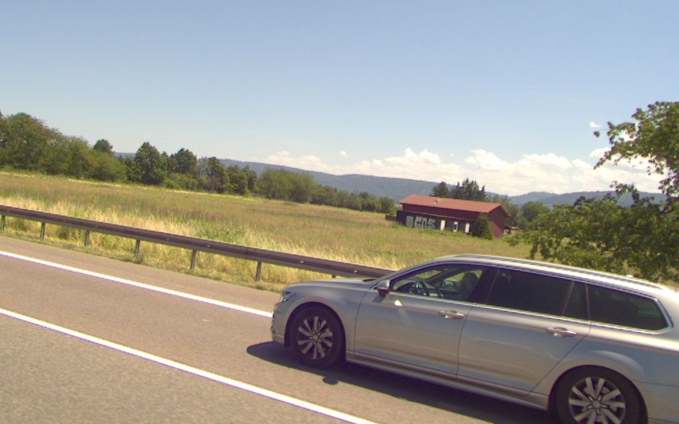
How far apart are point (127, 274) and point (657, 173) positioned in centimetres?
1539

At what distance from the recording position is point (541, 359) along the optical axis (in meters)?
5.76

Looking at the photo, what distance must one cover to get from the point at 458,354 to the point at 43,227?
19.9m

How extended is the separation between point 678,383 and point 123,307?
693 centimetres

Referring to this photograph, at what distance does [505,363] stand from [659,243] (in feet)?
46.8

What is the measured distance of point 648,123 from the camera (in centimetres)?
2003

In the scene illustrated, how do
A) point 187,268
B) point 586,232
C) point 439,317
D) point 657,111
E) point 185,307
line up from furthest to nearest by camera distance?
point 657,111 > point 586,232 > point 187,268 > point 185,307 > point 439,317

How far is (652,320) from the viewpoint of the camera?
5.58 metres

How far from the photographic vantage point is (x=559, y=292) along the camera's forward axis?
604 cm

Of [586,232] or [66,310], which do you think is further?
[586,232]

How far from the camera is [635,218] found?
20418mm

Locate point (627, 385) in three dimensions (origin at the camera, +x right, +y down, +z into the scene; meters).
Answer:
(2.38, 1.38, 5.46)

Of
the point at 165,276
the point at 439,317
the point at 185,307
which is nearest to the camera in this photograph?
the point at 439,317

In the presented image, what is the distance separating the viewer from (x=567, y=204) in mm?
24278

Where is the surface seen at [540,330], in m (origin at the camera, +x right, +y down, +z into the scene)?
(1.77, 1.01, 5.82)

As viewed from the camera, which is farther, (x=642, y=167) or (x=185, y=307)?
(x=642, y=167)

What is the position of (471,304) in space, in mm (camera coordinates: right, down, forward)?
(1245, 847, 6184)

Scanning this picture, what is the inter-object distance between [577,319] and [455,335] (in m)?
1.08

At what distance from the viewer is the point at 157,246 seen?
1919 centimetres

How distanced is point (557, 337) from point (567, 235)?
1561 centimetres

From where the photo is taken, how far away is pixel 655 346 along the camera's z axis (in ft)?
17.8

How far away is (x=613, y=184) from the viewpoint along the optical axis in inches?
892

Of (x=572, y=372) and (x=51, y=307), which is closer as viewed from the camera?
(x=572, y=372)
